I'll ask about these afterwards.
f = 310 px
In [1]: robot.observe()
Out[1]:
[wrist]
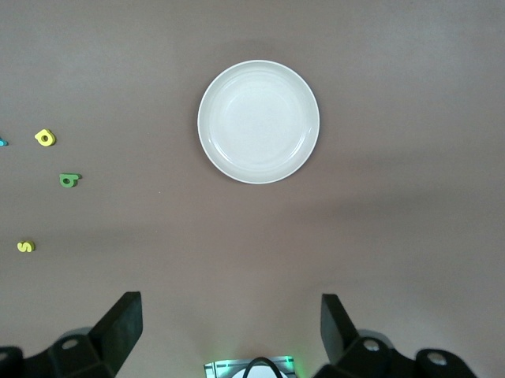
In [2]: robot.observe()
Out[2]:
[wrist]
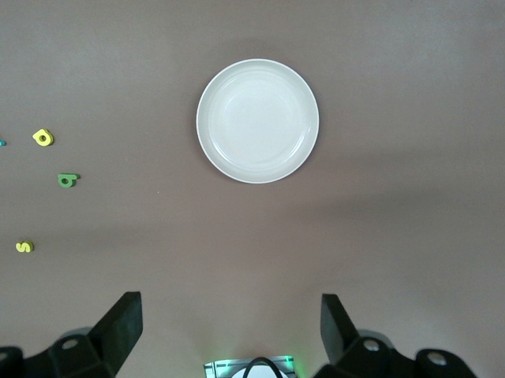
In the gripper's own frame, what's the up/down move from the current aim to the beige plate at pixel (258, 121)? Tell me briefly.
About 13.3 centimetres up.
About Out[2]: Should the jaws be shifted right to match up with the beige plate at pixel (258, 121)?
Yes
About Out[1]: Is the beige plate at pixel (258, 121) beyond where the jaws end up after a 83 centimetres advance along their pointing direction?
No
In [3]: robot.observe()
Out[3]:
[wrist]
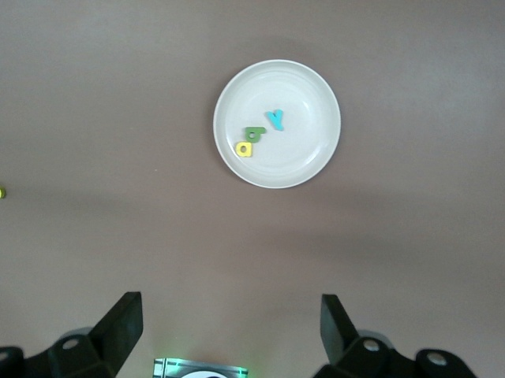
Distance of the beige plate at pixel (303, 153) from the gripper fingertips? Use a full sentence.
The fingertips are 37.3 centimetres from the beige plate at pixel (303, 153).
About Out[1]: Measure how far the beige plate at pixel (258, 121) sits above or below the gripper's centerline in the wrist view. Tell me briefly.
Go 13.3 centimetres up.
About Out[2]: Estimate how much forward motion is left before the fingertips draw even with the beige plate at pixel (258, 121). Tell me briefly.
36.2 centimetres from the fingertips.
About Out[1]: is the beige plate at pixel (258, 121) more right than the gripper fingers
Yes
